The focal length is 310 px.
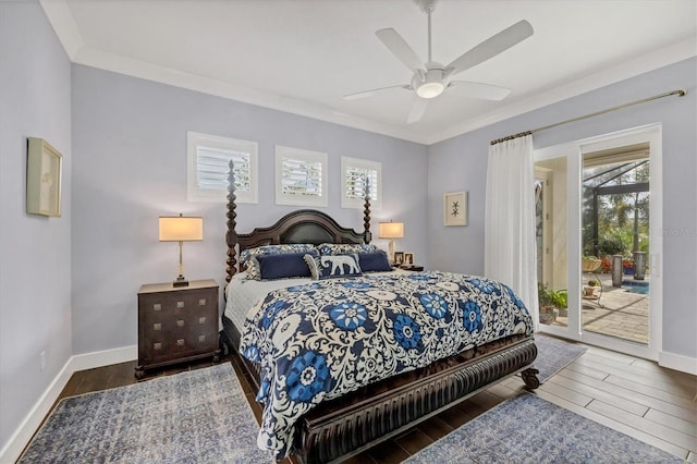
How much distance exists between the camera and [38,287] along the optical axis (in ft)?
6.98

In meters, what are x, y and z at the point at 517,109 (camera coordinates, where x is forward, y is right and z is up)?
(4.11, 2.27, 1.64)

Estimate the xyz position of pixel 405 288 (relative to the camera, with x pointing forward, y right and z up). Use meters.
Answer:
(2.16, 0.40, -0.40)

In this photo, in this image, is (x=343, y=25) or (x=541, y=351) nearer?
(x=343, y=25)

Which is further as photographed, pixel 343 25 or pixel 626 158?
pixel 626 158

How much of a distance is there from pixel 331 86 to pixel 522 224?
116 inches

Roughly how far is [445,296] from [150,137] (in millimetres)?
3264

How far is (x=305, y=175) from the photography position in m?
4.15

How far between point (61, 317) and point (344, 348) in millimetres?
2608

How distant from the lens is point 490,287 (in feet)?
8.04

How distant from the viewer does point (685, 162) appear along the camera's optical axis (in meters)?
2.81

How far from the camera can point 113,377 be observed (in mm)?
2695

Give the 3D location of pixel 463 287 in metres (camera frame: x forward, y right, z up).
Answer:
(2.31, 0.86, -0.41)

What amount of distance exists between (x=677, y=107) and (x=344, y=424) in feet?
13.0

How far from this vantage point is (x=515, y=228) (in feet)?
13.2

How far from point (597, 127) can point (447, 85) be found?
7.42ft

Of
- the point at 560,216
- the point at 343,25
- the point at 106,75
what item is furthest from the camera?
the point at 560,216

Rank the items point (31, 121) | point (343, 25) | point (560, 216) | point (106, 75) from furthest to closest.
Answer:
point (560, 216), point (106, 75), point (343, 25), point (31, 121)

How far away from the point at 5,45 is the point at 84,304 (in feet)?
7.08

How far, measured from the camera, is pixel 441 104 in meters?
4.12

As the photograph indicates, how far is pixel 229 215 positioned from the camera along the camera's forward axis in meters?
3.50

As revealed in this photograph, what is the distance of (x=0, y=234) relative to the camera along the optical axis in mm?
1635

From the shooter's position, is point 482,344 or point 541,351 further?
point 541,351
